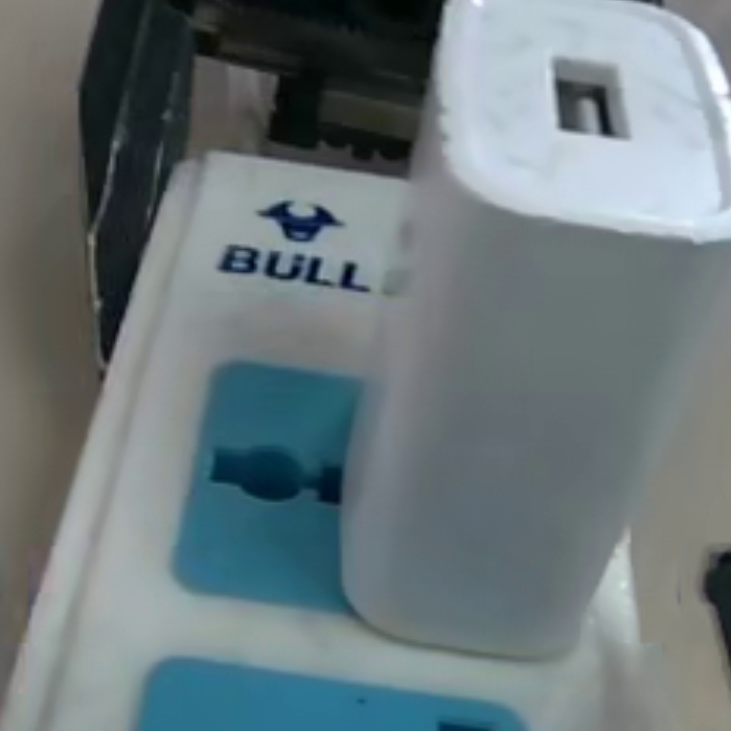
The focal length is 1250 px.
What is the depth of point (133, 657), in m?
0.102
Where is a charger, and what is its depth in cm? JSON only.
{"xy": [544, 337], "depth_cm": 8.5}
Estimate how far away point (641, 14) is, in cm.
10.0
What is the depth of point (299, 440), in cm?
11.5
